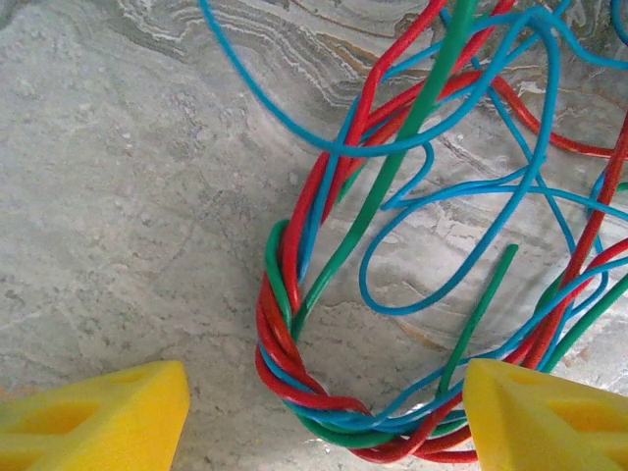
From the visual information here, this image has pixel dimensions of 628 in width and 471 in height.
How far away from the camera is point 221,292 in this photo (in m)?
0.096

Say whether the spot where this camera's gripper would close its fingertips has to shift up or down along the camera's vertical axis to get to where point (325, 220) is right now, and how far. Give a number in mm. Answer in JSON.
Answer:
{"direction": "up", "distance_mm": 39}

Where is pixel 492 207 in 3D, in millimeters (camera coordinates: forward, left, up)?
(119, -54, 9)

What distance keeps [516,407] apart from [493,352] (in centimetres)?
5.3

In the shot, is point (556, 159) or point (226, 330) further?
point (556, 159)

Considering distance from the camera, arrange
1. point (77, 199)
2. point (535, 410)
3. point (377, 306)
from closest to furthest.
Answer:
point (535, 410)
point (77, 199)
point (377, 306)

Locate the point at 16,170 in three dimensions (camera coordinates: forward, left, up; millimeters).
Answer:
(84, 66, 15)

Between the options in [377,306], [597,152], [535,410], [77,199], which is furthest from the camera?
[597,152]

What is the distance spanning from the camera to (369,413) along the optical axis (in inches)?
4.07

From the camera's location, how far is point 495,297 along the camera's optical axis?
0.119 metres

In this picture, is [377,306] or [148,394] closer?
[148,394]

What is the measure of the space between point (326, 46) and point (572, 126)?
8.8cm

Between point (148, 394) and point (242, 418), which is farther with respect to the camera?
point (242, 418)

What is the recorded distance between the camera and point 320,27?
0.103 meters

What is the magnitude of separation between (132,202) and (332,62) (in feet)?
0.206

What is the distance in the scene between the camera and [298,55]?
3.98 inches

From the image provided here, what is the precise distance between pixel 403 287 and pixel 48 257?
0.089 m

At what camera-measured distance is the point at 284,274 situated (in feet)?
0.314

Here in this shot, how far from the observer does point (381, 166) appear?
0.108 meters

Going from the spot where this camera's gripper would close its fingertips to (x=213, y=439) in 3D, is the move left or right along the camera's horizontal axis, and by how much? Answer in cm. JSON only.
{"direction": "left", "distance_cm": 2.8}

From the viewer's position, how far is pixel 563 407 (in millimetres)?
70

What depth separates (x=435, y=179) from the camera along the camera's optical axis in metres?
0.113

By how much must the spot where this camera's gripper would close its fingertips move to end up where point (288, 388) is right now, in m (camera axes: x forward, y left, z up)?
(0.001, 0.009, -0.002)

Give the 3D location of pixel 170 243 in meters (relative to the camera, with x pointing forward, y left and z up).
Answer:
(0.093, 0.036, -0.002)

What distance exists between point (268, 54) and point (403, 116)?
0.039m

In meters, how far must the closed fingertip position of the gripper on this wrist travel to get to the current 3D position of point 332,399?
0.006
